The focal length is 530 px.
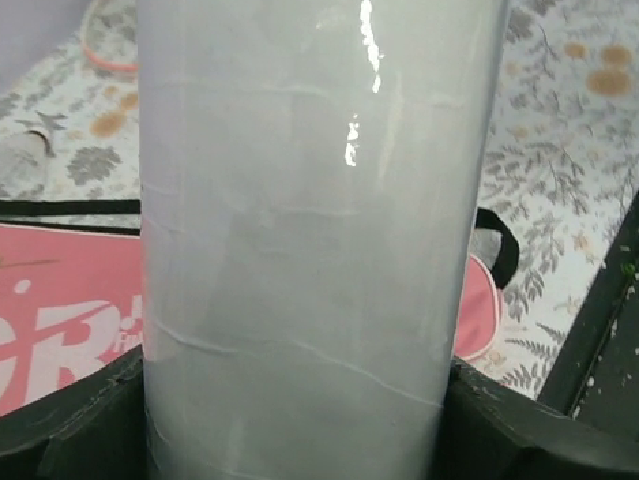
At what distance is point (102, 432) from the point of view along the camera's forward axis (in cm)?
8.8

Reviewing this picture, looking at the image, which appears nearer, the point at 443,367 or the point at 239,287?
the point at 239,287

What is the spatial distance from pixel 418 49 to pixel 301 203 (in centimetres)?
2.7

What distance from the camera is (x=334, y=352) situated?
3.18 inches

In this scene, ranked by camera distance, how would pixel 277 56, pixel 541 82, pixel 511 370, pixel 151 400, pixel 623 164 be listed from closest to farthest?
1. pixel 277 56
2. pixel 151 400
3. pixel 511 370
4. pixel 623 164
5. pixel 541 82

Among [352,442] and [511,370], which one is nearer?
[352,442]

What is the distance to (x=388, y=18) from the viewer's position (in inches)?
2.88

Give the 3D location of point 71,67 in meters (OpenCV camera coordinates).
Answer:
(-0.318, -0.221, 0.682)

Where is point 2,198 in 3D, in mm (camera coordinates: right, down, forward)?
(-347, -46, 567)

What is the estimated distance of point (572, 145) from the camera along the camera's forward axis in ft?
1.653

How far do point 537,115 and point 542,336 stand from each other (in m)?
0.233

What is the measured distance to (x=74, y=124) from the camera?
0.619m

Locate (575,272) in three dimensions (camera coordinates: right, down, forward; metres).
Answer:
(0.205, 0.026, 0.432)

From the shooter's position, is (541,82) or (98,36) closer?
(541,82)

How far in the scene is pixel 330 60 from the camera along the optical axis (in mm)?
72

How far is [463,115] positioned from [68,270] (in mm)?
476

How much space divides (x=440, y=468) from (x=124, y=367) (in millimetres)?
71

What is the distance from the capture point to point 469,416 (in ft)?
0.311

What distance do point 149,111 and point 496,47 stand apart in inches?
2.18

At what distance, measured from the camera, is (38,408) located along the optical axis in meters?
0.087

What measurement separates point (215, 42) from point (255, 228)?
2.6cm

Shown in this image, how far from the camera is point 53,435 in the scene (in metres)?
0.074

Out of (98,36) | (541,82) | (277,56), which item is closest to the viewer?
(277,56)
